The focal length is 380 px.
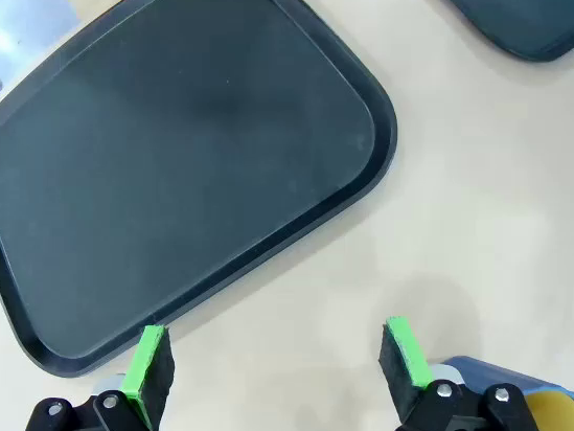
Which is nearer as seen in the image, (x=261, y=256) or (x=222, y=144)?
(x=261, y=256)

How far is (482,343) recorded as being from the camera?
9.20 inches

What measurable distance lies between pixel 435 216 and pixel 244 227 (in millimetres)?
132

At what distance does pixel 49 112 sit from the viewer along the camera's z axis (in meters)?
0.28

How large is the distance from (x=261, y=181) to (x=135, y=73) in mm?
144

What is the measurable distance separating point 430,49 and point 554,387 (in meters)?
0.25

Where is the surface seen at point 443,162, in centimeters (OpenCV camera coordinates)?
(11.2, -3.8, 25.5)

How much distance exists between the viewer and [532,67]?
26.2cm

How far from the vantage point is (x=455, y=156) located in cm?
25.5

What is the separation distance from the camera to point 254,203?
256 mm

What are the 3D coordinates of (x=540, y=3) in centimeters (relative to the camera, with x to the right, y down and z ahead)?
(24.8, -20.8, 26.8)

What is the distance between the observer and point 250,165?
10.25 inches

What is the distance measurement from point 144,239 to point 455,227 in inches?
8.66

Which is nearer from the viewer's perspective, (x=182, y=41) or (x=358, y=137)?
(x=358, y=137)

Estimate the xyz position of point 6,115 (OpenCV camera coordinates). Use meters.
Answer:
(-0.270, -0.099, 0.287)

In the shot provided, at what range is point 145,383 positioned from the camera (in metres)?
0.10

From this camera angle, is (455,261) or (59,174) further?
(59,174)

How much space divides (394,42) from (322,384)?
0.26 meters

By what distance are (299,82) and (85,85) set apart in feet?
0.61

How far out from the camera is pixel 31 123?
28.3 centimetres

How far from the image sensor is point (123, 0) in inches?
11.24
